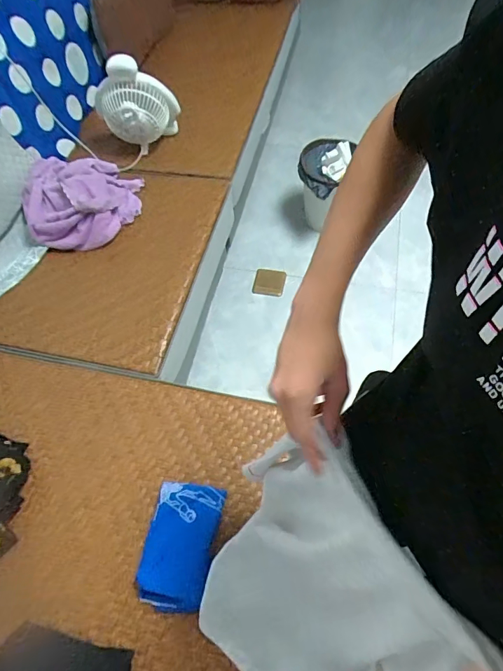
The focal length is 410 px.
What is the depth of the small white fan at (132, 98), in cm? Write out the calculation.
Edges: (105, 67), (178, 130)
Actual size ≈ 27.6 cm
Size in the image = √((178 - 105)² + (130 - 67)²) = 96 px
Distance from the camera = focal length × actual size / size in the image = 410 × 27.6 / 96 = 117.9 cm
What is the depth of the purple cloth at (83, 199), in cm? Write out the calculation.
Edges: (21, 204), (141, 204)
Actual size ≈ 34.0 cm
Size in the image = 141 - 21 = 120 px
Distance from the camera = focal length × actual size / size in the image = 410 × 34.0 / 120 = 116.2 cm
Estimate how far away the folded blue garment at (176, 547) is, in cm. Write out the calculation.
Edges: (196, 484), (163, 612)
Actual size ≈ 24.8 cm
Size in the image = √((196 - 163)² + (612 - 484)²) = 132 px
Distance from the camera = focal length × actual size / size in the image = 410 × 24.8 / 132 = 77.0 cm
